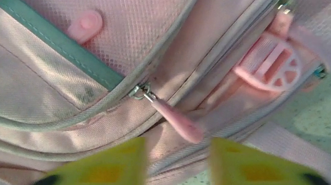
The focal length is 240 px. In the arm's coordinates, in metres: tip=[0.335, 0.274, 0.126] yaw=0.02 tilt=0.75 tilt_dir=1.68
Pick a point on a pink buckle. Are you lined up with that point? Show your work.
Pink buckle: pixel (272, 67)
Where the gripper would land, going straight down: (186, 144)
Offset right in the picture ~ 0.056 m
Offset up in the picture ~ 0.045 m
Picture right, in the arm's axes = (cos(yaw), sin(yaw)) = (cos(0.02), sin(0.02)) = (1.000, 0.020)
Picture up, in the arm's axes = (-sin(yaw), cos(yaw)) = (-0.020, 1.000)
Move = offset right * picture right + offset up * picture up = 0.056 * (1.000, 0.020) + 0.045 * (-0.020, 1.000) = (0.055, 0.046) m
Target = tip + move = (0.335, 0.274) + (0.055, 0.046) = (0.390, 0.320) m
Length of the move = sqrt(0.055**2 + 0.046**2) = 0.072 m
Lined up (within 0.02 m)? 0.072 >= 0.02, so no
